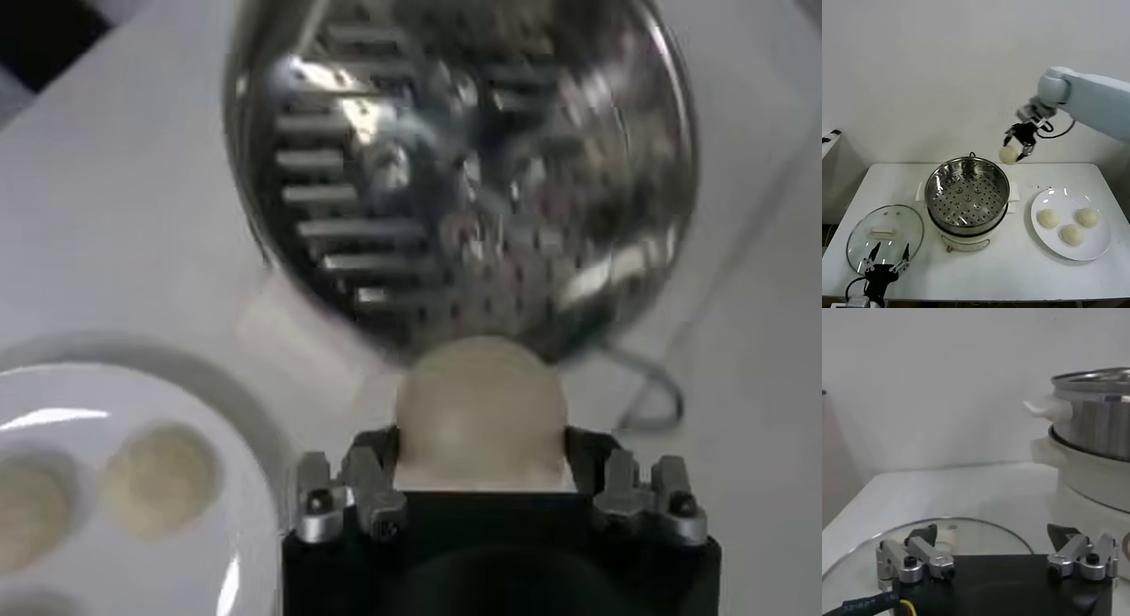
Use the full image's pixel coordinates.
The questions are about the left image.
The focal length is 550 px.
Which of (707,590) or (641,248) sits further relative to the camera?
(641,248)

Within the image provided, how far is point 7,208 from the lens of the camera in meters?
0.463

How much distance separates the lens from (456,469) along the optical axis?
213 millimetres

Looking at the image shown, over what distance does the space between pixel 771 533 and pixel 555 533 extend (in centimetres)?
61.7

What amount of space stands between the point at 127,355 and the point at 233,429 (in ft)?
0.347

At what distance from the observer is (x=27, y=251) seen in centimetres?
46.5

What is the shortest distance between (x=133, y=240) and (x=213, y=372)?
0.424ft

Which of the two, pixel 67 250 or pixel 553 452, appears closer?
pixel 553 452

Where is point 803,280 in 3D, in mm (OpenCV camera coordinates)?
(468, -33, 614)

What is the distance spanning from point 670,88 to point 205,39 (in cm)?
39.1

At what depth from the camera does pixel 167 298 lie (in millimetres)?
484

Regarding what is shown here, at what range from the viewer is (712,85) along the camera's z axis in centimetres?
59.2

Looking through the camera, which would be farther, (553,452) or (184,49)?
(184,49)

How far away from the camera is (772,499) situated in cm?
58.9

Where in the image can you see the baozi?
(478, 407)

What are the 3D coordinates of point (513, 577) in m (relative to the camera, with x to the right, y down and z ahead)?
(0.024, 0.062, 0.124)

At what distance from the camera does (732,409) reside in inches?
23.01

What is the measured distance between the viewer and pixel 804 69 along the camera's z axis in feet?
2.035
